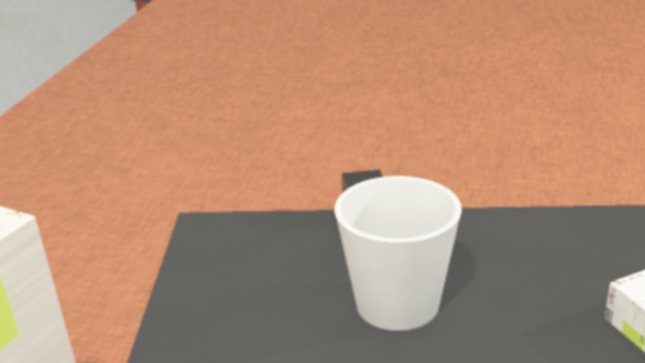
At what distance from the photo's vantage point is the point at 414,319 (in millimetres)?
530

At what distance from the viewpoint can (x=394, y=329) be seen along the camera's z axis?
1.752ft

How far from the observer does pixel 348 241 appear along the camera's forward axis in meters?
0.51

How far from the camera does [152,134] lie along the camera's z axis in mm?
803

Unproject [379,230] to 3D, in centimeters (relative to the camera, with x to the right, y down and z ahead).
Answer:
(3.8, 3.3, 56.3)

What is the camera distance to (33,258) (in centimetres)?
36.1

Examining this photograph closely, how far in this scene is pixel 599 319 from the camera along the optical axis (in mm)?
533

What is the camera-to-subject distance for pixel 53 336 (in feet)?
1.25

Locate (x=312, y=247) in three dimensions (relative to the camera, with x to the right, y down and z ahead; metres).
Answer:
(-0.007, 0.049, 0.622)

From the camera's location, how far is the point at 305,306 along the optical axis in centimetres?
56.1
